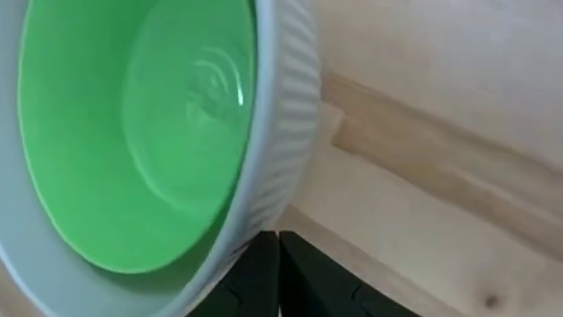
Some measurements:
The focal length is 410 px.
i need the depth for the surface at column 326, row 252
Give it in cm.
The camera is 16.3 centimetres from the surface at column 326, row 252.
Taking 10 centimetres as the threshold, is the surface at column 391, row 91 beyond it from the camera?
yes
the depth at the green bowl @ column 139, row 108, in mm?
162 millimetres from the camera.
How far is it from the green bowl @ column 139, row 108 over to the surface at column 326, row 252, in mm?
They're about 93 millimetres apart.
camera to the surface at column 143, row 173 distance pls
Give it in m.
It's roughly 0.159 metres from the lens.
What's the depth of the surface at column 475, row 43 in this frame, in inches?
5.3 inches or so.
